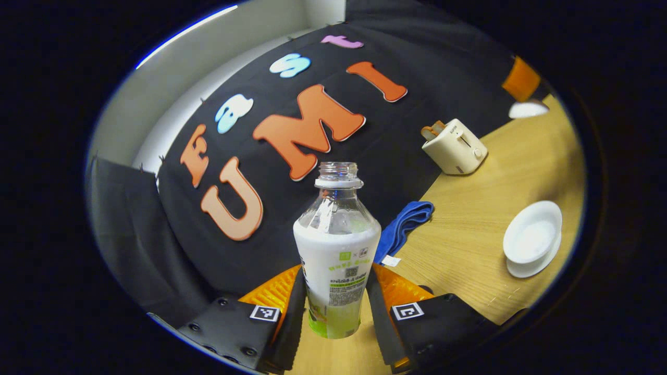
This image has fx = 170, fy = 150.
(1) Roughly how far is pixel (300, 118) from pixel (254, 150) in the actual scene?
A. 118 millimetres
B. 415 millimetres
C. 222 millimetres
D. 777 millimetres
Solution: C
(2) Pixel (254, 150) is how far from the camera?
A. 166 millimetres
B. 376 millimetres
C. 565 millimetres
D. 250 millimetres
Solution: C
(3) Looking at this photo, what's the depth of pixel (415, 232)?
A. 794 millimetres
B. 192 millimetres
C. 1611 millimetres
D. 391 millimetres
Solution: D
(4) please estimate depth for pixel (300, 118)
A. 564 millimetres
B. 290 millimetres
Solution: A
